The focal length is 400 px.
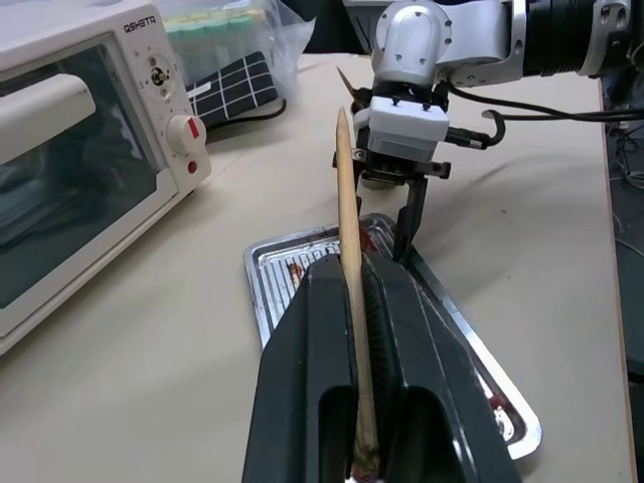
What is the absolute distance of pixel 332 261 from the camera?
8.9 centimetres

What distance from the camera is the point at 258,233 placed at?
1.237 feet

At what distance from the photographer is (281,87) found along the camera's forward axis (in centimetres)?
60.1

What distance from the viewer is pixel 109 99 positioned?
0.326m

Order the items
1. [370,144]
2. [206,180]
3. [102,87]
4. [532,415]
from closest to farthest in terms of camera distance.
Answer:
1. [532,415]
2. [370,144]
3. [102,87]
4. [206,180]

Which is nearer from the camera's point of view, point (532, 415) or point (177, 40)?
point (532, 415)

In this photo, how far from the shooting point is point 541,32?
27.2 cm

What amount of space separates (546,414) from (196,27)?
635 millimetres

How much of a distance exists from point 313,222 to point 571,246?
222 millimetres

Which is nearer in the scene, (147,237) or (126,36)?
(126,36)

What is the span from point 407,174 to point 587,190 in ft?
0.686

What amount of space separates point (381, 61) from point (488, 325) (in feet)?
0.666

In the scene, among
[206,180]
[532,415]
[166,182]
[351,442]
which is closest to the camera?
[351,442]

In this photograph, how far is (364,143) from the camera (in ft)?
0.932

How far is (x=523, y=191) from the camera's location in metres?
0.378

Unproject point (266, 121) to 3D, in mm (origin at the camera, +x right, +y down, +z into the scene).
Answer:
(-76, -179, 580)

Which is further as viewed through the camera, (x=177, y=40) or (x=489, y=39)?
(x=177, y=40)

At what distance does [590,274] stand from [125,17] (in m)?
0.421

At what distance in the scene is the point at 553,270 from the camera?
30.3 centimetres

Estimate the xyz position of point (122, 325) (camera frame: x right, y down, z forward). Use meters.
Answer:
(-0.154, 0.065, 0.309)

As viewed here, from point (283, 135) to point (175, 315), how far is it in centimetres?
31.2

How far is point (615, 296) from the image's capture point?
27.9cm

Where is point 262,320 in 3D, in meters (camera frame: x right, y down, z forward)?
(-0.041, 0.056, 0.288)
